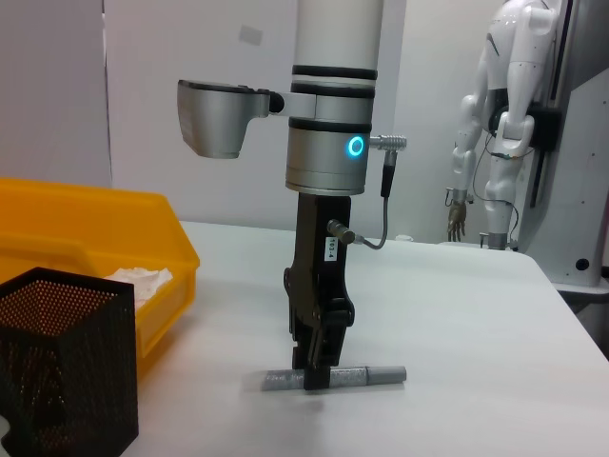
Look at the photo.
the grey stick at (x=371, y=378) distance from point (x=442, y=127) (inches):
83.0
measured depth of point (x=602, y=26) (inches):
69.3
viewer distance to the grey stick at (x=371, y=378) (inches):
17.8
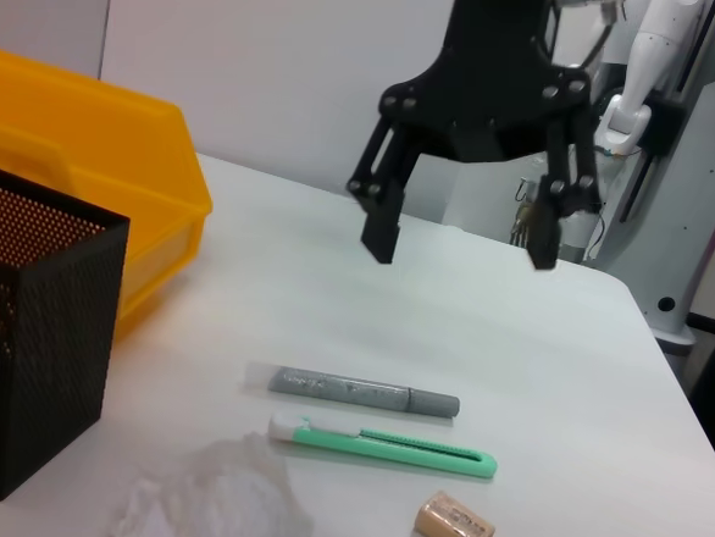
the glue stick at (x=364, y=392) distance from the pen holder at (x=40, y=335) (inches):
7.8
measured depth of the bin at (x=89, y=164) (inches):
19.8
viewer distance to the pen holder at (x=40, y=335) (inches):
11.6
